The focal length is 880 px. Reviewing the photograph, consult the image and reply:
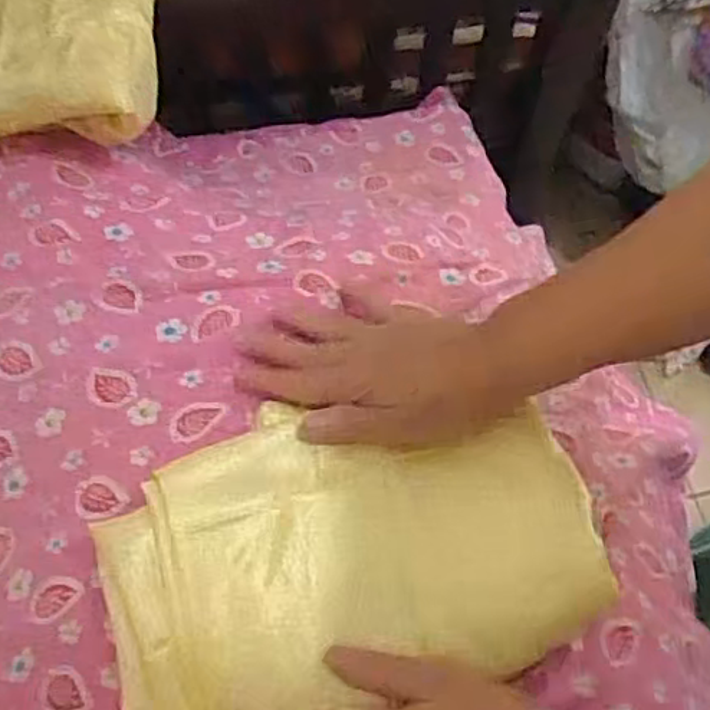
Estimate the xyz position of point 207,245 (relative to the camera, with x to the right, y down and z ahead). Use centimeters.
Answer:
(-9.7, -7.3, 58.4)

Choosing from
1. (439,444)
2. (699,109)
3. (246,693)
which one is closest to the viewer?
(246,693)

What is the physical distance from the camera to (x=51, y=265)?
1.842 feet

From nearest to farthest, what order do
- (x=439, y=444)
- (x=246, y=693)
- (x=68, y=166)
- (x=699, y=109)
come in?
(x=246, y=693) → (x=439, y=444) → (x=68, y=166) → (x=699, y=109)

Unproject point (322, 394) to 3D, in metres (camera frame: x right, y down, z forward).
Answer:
(-0.018, 0.022, 0.488)

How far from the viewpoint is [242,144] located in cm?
74.5

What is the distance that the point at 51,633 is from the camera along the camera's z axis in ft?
1.529

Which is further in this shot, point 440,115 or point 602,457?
point 440,115

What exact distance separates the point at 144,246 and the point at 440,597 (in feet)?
0.964

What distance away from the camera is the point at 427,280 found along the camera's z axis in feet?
1.869

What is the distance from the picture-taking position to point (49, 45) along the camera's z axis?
0.574 meters

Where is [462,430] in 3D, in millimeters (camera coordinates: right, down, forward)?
(56, 39, 460)

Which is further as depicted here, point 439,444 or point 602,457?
point 602,457

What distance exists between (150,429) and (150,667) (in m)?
0.134

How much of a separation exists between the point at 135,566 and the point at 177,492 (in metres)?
0.041

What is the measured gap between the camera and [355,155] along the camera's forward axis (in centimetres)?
74.5

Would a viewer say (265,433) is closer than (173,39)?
Yes

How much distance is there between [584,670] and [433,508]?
0.111 m

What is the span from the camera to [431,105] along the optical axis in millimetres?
782

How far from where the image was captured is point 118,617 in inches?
16.85

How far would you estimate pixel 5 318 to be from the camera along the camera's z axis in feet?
1.800

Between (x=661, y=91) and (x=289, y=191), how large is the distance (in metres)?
0.470

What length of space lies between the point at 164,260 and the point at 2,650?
242 millimetres
